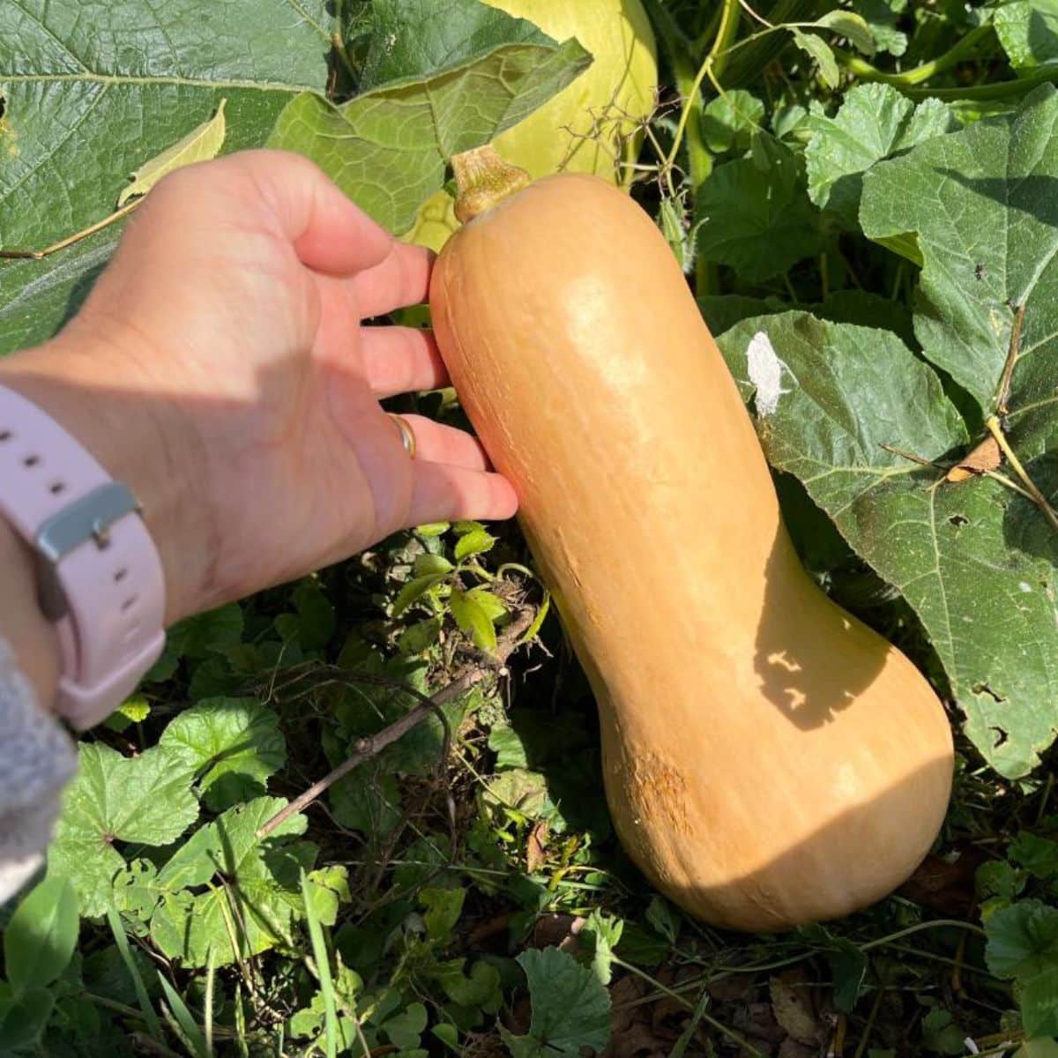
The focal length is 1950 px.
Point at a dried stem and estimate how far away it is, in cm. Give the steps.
Pixel: (406, 720)
Edge pixels: (257, 832), (530, 623)
Apparent span = sqrt((530 - 257)^2 + (832 - 623)^2) = 344 px
True span ≈ 11.1 cm
Depth = focal length * true span / apparent span = 1950 * 11.1 / 344 = 62.9 cm
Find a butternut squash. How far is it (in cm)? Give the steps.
Pixel: (679, 566)
Edge pixels: (478, 153), (848, 910)
Apparent span = sqrt((848 - 478)^2 + (910 - 153)^2) = 843 px
True span ≈ 26.2 cm
Depth = focal length * true span / apparent span = 1950 * 26.2 / 843 = 60.6 cm
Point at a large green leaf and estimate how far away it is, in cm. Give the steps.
Pixel: (424, 123)
Edge pixels: (275, 146), (589, 57)
Apparent span = sqrt((589 - 275)^2 + (146 - 57)^2) = 326 px
True span ≈ 10.3 cm
Depth = focal length * true span / apparent span = 1950 * 10.3 / 326 = 61.6 cm
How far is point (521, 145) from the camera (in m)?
0.667
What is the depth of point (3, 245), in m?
0.652
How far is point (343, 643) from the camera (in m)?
0.701
